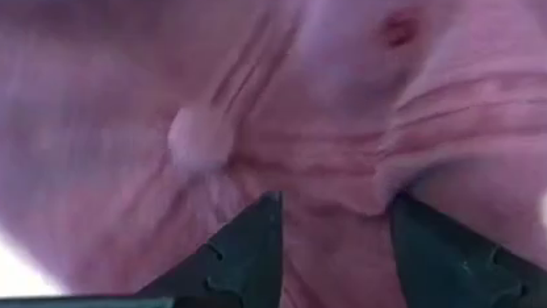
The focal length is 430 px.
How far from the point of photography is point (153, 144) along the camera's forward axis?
13.9 centimetres

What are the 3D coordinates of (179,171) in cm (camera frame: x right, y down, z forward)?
(-2.9, 0.5, 13.7)

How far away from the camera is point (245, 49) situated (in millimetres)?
141

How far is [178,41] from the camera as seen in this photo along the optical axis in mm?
145

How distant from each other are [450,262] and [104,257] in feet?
0.345

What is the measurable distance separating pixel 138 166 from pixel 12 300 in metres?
0.103

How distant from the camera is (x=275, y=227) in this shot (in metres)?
0.088

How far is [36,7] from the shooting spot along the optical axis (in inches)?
5.58

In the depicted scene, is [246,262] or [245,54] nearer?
[246,262]

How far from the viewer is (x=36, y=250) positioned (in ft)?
0.448

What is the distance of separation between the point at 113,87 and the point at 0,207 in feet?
0.162

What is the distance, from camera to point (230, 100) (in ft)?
0.457

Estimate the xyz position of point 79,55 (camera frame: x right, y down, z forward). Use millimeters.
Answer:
(-64, -32, 143)

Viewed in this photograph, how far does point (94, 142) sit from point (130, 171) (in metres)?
0.016

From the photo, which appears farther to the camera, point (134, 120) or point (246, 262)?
point (134, 120)

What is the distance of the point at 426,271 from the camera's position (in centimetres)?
8.3

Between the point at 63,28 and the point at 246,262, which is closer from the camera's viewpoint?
the point at 246,262

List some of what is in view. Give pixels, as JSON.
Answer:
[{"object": "top button", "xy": [200, 138]}]
